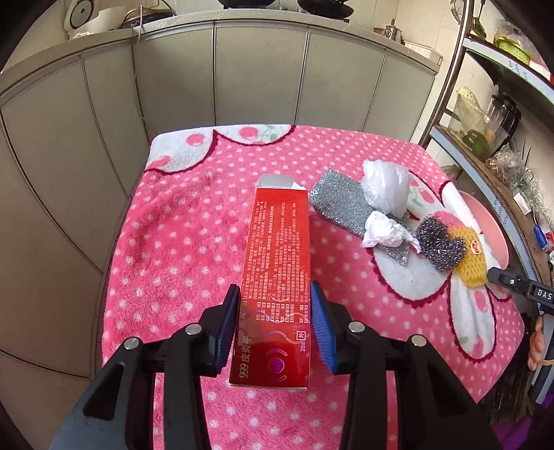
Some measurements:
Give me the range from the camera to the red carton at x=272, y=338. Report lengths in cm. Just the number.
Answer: 9.9
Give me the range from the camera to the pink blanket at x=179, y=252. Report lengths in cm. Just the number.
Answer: 17.8
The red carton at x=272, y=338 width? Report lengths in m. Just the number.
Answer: 0.038
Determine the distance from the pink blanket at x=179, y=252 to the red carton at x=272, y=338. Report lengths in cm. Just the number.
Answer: 12.1
